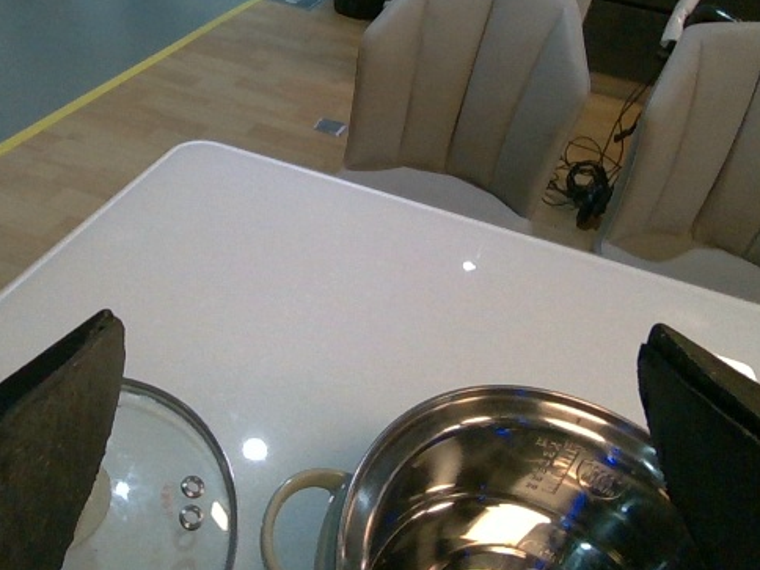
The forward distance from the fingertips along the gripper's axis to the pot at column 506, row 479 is 16.6 centimetres.
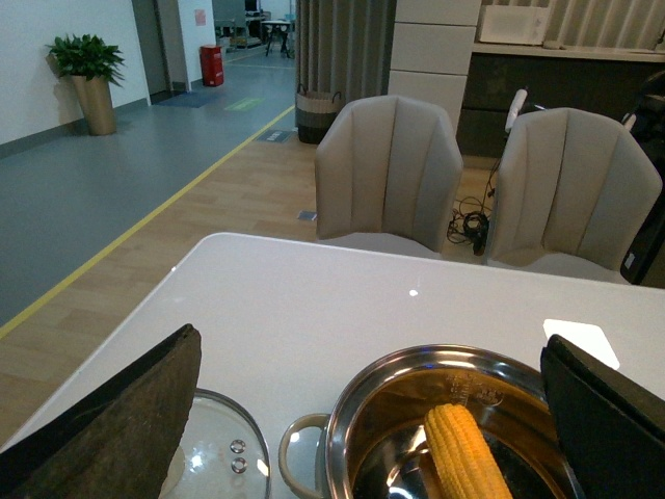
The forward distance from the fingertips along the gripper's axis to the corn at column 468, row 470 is 13.3 centimetres.
